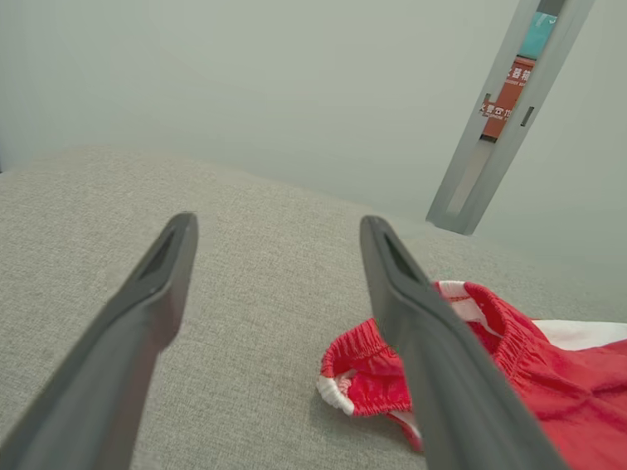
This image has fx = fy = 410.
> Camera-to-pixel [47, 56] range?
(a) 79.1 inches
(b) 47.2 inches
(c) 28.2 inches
(c) 28.2 inches
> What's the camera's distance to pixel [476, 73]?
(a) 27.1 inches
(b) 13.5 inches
(a) 27.1 inches
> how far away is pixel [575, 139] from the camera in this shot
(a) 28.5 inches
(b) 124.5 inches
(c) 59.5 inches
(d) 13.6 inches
(a) 28.5 inches
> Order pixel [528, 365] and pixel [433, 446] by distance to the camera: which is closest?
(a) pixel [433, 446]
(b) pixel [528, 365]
(a) pixel [433, 446]
